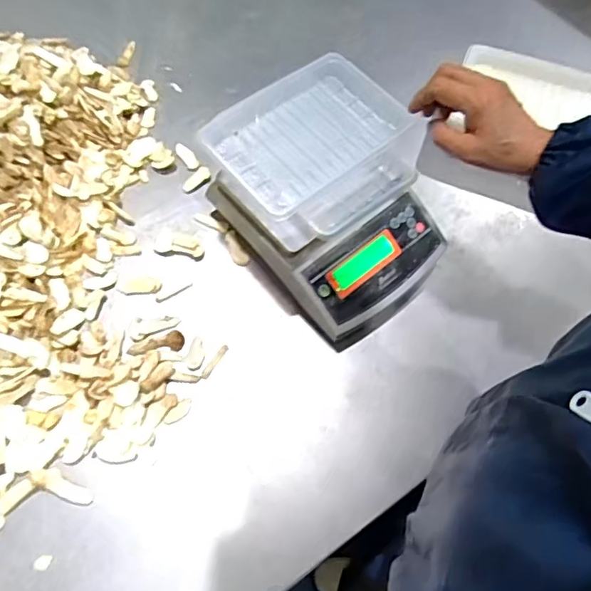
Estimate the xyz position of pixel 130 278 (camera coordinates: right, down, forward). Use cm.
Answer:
(-20.2, -2.1, 64.5)

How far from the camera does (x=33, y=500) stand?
53.0 cm

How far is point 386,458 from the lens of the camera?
0.571 m

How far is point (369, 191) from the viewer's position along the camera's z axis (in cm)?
60.0

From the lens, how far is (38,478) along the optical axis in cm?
53.9

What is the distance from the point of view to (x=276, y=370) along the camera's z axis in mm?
611

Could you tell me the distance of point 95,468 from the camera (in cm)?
54.6

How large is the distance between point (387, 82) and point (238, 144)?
0.475m

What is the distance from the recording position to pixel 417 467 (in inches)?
22.26

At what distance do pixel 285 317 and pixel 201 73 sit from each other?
0.400 meters

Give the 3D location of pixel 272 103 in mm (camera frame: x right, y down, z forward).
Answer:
(-27, -223, 611)

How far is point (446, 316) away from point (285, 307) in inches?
7.67

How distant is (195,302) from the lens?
2.102 feet

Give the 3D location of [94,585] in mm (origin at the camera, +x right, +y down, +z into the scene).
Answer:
(-194, 280, 507)

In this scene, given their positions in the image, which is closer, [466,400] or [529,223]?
[466,400]

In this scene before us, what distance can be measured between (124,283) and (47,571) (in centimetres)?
31.3

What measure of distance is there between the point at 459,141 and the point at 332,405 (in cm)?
30.9

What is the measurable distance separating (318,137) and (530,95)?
0.345 meters

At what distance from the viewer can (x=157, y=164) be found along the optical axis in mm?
709

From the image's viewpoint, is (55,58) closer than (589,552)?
No

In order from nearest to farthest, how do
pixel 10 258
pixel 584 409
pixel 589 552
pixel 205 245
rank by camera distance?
pixel 589 552, pixel 584 409, pixel 10 258, pixel 205 245

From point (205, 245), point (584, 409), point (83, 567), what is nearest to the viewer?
point (584, 409)
